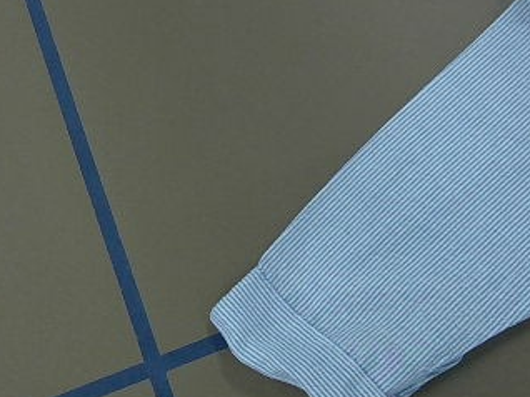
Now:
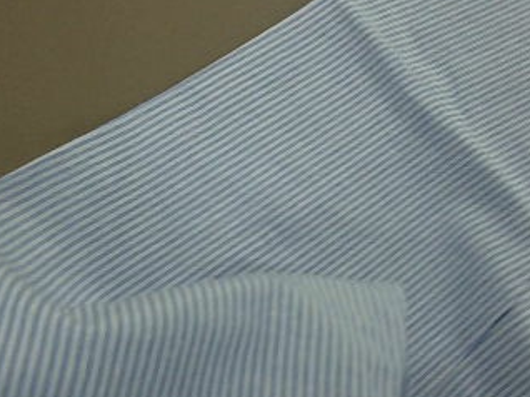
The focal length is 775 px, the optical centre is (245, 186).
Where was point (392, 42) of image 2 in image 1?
out of view
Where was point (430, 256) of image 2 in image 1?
out of view
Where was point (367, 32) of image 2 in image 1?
out of view
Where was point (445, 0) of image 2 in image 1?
out of view
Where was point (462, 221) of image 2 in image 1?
out of view
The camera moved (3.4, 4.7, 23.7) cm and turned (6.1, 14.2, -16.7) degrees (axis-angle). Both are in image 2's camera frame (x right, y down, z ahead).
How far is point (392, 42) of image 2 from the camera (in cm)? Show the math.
Match in image 1: out of view, so can't triangulate
Depth by eye ≈ 29.7 cm
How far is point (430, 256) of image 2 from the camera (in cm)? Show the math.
Match in image 1: out of view, so can't triangulate
Depth by eye ≈ 27.2 cm
